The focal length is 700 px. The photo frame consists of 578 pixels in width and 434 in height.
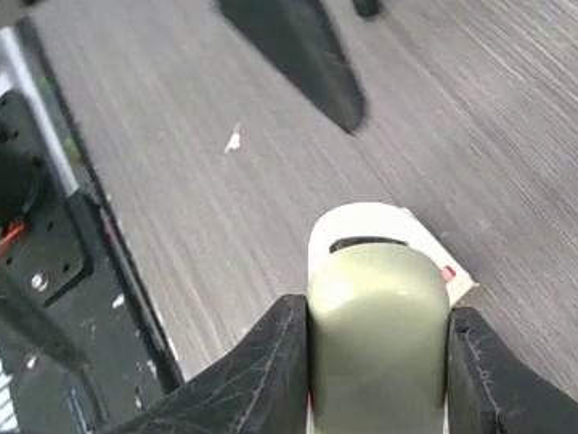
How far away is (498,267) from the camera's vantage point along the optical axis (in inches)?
13.73

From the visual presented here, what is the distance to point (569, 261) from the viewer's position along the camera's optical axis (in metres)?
0.331

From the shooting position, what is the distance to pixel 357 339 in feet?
0.433

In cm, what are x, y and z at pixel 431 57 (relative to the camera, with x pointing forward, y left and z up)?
(41.6, -8.7, 9.7)

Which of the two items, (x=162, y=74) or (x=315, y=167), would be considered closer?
(x=315, y=167)

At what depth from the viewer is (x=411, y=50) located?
1.397 ft

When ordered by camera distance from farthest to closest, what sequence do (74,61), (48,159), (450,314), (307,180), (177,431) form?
(74,61) → (48,159) → (307,180) → (450,314) → (177,431)

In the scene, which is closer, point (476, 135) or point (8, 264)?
point (476, 135)

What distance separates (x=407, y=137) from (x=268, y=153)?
95 mm

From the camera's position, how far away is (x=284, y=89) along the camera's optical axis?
1.528ft

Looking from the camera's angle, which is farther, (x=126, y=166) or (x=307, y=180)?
(x=126, y=166)

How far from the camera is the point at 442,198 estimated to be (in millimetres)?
380

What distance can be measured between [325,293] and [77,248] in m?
0.392

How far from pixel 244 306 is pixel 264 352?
1.036 ft

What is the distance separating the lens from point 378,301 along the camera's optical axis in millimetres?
129

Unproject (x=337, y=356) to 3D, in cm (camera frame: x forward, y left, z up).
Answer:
(13.4, -1.0, -2.7)

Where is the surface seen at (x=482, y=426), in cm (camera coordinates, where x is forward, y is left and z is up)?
(7.8, -2.3, -2.4)

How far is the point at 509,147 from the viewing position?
1.212 ft

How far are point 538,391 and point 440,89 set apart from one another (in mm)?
337

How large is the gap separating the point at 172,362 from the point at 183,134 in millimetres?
157

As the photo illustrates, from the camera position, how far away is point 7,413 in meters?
0.481

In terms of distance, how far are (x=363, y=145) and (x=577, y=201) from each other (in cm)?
13.4

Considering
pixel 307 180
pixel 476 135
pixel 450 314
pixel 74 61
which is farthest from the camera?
pixel 74 61
